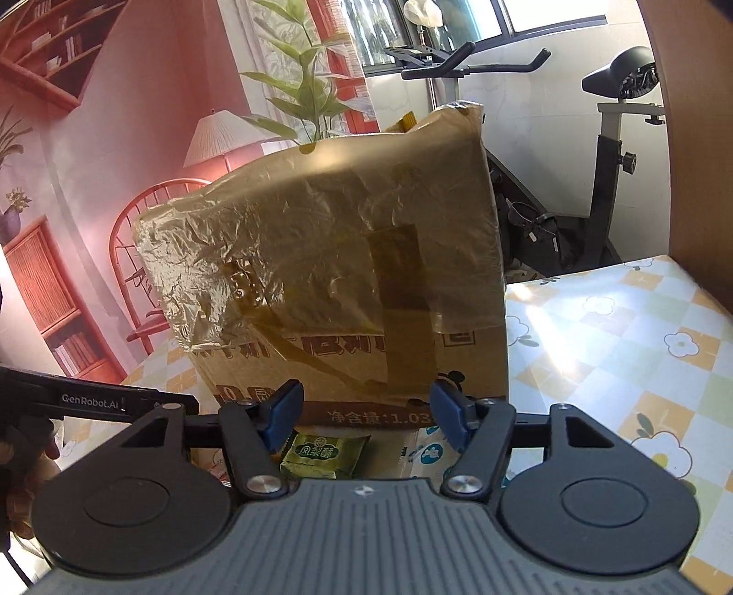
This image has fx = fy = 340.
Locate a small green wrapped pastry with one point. column 321, row 458
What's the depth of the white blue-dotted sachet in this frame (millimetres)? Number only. 205
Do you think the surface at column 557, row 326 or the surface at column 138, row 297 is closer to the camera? surface at column 557, row 326
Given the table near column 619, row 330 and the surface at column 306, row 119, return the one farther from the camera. surface at column 306, row 119
